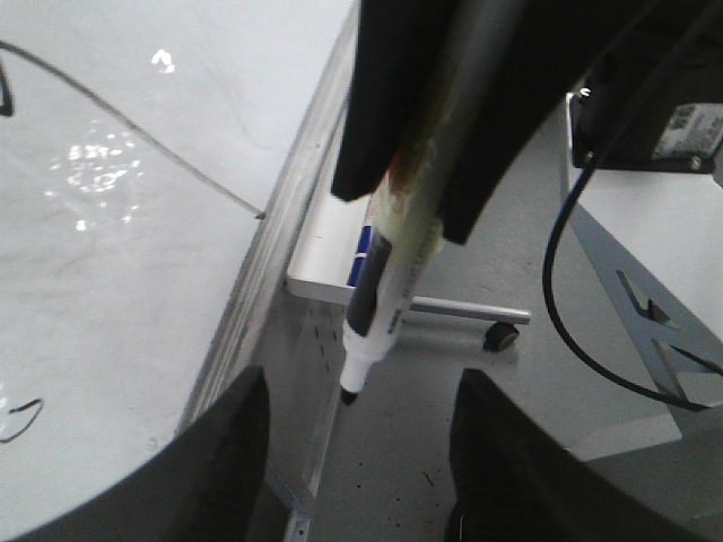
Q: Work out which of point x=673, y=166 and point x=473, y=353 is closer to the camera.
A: point x=673, y=166
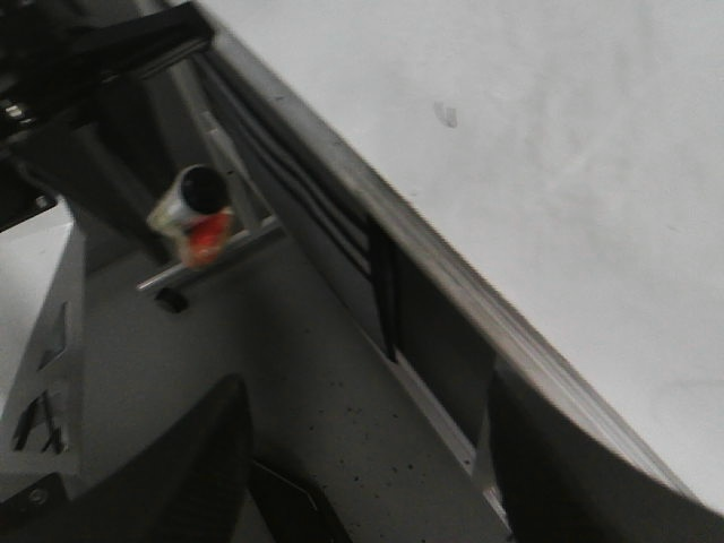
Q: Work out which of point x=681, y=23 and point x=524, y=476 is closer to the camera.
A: point x=524, y=476
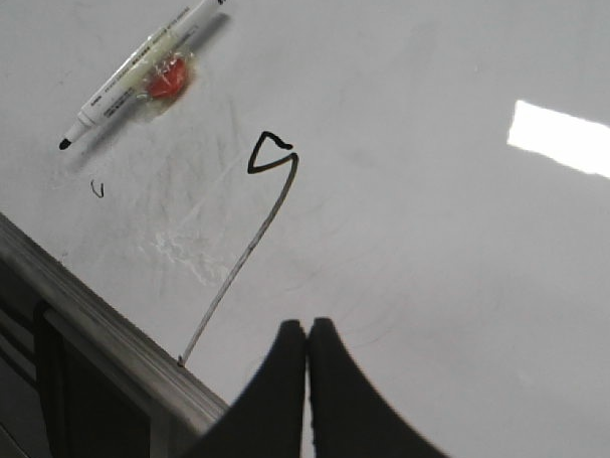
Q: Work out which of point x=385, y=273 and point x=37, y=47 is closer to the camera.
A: point x=385, y=273
